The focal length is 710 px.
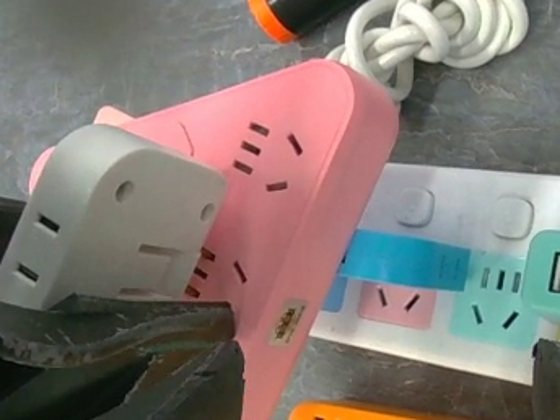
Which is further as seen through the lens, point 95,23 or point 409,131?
point 95,23

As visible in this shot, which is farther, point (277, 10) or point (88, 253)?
point (277, 10)

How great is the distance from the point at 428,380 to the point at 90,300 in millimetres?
170

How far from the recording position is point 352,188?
0.711ft

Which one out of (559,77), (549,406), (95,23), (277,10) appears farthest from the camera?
(95,23)

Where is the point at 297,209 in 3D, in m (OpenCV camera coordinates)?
(0.006, 0.000, 0.210)

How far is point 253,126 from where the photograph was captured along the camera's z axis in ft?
0.734

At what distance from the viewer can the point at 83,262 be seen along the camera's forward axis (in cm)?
17.6

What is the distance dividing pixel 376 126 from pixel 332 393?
0.151 metres

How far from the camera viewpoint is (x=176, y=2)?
1.470 feet

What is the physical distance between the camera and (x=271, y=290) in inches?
8.39

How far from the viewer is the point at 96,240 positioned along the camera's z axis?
0.177 meters

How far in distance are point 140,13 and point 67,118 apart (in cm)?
8.2

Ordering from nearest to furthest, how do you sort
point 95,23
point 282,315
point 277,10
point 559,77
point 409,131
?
point 282,315 → point 559,77 → point 409,131 → point 277,10 → point 95,23

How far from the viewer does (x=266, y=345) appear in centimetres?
21.7

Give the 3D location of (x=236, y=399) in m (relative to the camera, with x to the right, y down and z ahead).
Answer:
(-0.008, 0.038, 0.140)

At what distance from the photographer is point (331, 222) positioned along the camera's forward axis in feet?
0.708

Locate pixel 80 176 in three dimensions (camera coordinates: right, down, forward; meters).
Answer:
(-0.045, -0.007, 0.172)

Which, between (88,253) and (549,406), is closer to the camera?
(549,406)

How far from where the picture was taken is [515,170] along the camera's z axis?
29.2 centimetres

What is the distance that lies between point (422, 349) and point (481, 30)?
135 mm

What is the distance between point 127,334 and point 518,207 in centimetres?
15.7

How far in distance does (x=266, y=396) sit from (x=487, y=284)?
0.095m
